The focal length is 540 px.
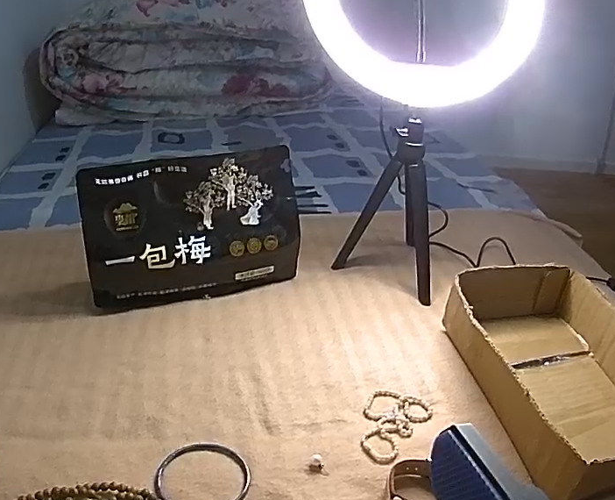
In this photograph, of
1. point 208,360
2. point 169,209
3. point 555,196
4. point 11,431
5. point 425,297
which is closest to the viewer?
point 11,431

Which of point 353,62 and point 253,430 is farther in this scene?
point 353,62

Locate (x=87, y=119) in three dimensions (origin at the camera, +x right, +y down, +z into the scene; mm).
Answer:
(-522, -321, 1199)

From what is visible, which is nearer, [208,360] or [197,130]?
[208,360]

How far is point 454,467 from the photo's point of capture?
0.104m

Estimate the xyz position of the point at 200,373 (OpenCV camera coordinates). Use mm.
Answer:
(-97, 113, 478)

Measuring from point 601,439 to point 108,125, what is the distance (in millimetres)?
1187

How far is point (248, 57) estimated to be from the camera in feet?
4.045

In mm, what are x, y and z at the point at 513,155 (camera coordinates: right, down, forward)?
(872, -390, 2120)

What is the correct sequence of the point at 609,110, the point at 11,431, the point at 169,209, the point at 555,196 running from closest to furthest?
the point at 11,431 → the point at 169,209 → the point at 555,196 → the point at 609,110

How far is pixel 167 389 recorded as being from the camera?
1.487 feet

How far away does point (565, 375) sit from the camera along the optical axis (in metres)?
0.498

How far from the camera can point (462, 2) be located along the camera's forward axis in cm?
50.9

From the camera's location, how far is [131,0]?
1133mm

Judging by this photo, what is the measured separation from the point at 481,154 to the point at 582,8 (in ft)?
2.552

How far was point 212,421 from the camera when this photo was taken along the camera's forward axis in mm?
428

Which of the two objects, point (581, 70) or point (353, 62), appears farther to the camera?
point (581, 70)

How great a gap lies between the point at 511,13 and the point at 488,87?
8.7cm

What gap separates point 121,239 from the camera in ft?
1.734

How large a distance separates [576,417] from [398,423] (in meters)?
0.179

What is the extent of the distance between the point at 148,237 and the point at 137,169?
2.81 inches

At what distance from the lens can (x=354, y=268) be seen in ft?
2.193

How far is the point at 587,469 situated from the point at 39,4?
1.492 meters
